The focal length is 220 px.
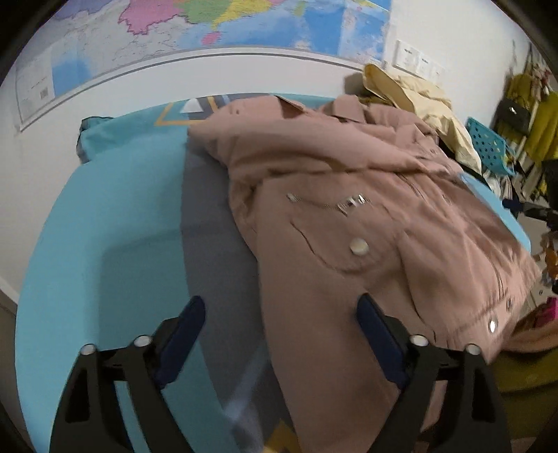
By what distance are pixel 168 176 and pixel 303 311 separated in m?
0.229

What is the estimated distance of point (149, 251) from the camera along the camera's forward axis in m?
0.169

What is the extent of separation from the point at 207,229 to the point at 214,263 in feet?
0.122

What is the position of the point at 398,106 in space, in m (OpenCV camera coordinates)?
(0.268, -0.298, 0.348)

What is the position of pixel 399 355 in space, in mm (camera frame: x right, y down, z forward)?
(47, 44, 65)

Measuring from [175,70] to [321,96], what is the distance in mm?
330

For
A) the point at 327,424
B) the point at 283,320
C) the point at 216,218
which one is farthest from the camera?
the point at 216,218

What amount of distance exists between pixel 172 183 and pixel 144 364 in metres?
0.223

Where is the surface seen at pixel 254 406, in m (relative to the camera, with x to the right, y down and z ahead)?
(-0.014, 0.104, 0.106)

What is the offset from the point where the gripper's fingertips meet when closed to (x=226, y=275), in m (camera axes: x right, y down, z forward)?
(-0.039, -0.009, 0.034)

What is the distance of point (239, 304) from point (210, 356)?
0.044 metres

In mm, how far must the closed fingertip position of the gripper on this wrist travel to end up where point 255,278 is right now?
38

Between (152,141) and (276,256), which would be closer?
(276,256)

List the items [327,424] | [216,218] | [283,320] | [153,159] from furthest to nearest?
[153,159] > [216,218] > [283,320] > [327,424]

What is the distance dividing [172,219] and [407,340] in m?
0.211

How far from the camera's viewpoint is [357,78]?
39.4cm

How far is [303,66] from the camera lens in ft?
1.153

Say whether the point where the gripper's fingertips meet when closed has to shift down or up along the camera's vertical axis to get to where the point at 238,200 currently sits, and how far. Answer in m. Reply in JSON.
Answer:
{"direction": "up", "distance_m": 0.074}

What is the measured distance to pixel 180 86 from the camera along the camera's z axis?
1.026 ft

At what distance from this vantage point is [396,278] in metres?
0.146

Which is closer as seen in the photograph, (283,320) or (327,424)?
(327,424)

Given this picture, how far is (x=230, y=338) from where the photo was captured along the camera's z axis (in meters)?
0.134

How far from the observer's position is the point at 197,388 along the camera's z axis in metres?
0.110

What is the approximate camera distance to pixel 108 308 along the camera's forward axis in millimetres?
128

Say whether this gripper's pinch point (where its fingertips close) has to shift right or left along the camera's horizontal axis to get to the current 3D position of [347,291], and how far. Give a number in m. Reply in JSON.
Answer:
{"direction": "right", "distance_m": 0.046}

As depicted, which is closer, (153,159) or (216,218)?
(216,218)

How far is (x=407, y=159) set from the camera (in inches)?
9.34
